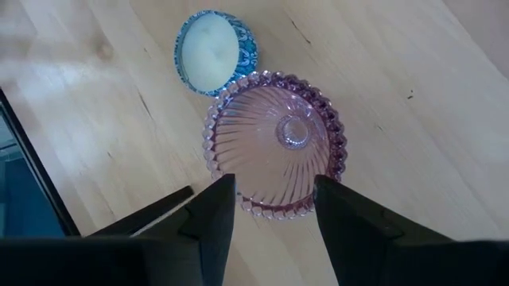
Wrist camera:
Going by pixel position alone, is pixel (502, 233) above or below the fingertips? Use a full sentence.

In the picture, pixel (502, 233) is below the fingertips.

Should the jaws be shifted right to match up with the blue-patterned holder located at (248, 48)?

No.

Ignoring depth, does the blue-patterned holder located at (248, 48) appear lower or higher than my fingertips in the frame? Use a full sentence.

The blue-patterned holder located at (248, 48) is higher in the frame.

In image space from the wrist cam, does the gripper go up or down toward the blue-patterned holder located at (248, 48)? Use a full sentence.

In the gripper's camera frame, the direction toward the blue-patterned holder located at (248, 48) is up.

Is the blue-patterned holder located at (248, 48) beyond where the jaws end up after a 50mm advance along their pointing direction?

Yes.

